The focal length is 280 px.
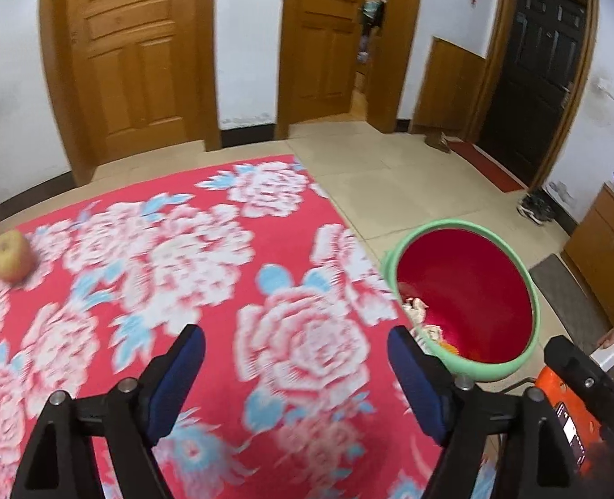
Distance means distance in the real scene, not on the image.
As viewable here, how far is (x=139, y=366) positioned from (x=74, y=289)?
0.449ft

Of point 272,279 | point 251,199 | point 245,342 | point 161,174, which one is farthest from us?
point 161,174

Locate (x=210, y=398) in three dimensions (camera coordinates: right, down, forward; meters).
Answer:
(-0.074, 0.115, 0.181)

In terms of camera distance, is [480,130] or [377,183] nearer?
[377,183]

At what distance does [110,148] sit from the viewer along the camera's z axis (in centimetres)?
137.3

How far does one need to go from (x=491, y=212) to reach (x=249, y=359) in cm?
170.8

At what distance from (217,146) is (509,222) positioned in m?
1.875

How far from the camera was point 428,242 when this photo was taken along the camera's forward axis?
1.303 feet

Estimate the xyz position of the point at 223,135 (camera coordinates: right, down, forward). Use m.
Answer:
(-0.499, -0.690, 1.512)

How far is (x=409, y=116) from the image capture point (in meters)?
1.951

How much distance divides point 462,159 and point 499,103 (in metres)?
0.832

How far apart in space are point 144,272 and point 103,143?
1.716 m

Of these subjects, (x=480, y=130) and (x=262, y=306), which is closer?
(x=262, y=306)

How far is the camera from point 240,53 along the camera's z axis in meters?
1.182

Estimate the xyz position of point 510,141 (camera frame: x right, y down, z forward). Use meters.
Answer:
(1.856, -0.989, 1.848)

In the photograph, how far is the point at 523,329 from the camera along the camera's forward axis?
0.290 meters

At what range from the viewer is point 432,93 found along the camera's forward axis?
5.890 feet

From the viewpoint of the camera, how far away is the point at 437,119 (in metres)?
2.022

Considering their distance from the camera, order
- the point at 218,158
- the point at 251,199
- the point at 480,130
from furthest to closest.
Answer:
the point at 480,130, the point at 218,158, the point at 251,199

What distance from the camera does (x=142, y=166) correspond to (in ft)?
4.610

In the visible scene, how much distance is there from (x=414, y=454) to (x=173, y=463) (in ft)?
0.600

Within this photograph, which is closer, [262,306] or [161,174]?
[262,306]

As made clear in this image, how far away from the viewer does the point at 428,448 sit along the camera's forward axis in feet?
0.530
